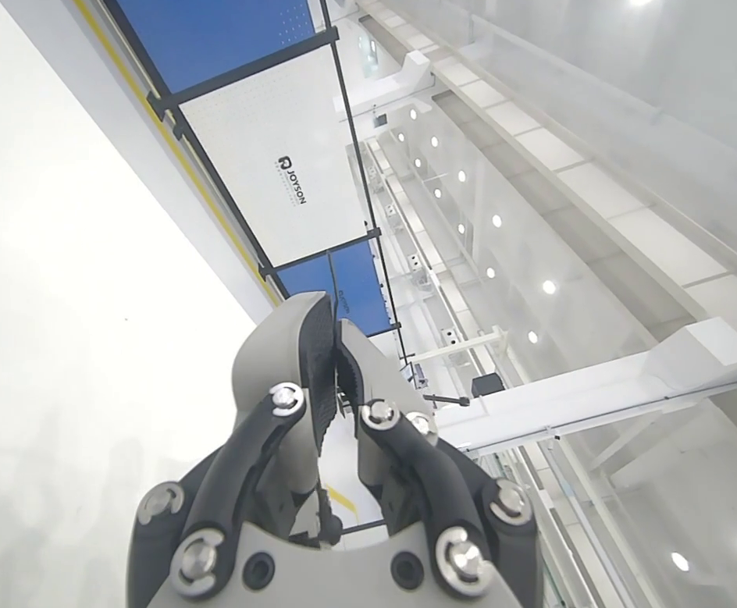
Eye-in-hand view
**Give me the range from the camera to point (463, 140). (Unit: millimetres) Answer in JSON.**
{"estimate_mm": 7514}

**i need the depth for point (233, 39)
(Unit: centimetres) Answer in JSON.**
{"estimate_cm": 182.2}

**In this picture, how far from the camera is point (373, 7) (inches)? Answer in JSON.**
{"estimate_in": 354.6}

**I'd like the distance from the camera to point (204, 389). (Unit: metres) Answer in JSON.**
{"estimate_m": 0.444}

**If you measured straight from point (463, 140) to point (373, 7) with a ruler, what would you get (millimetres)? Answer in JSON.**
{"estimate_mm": 4618}

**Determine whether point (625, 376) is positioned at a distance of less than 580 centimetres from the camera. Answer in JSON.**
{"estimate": true}

